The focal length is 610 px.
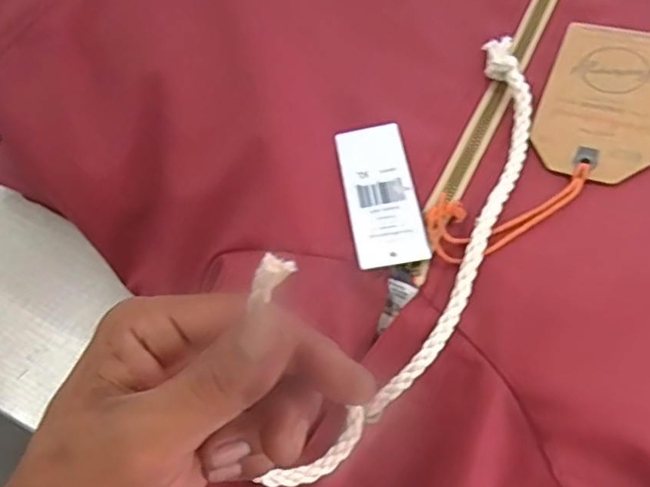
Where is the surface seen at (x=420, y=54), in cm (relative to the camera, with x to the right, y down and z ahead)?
(5.2, -10.4, 34.3)

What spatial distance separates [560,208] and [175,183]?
0.185 m

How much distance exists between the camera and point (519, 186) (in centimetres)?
30.2

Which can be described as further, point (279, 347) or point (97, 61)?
point (97, 61)

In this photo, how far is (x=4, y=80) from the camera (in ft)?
1.044

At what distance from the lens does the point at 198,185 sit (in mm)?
298

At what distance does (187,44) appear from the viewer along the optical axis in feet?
1.035

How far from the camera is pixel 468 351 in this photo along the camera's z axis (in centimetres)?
27.9

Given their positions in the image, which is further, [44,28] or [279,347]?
[44,28]

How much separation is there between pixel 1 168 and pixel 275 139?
0.211 meters

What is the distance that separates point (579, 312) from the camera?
0.273m

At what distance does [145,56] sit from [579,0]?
0.801ft

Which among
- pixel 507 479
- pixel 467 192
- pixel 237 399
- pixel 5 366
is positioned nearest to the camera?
pixel 237 399

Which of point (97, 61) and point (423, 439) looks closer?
point (423, 439)

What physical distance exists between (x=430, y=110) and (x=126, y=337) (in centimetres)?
20.7

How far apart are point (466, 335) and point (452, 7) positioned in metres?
0.191

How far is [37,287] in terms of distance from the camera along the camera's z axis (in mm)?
376

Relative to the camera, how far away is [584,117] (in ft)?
1.043

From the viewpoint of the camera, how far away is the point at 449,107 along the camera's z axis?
0.332 meters

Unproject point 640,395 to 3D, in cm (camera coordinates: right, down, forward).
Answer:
(13.0, 6.3, 26.3)

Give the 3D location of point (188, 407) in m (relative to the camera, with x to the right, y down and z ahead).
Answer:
(-0.040, 0.048, 0.176)

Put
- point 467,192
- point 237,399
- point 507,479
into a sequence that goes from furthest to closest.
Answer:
point 467,192 → point 507,479 → point 237,399

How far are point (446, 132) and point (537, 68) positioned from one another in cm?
6.5
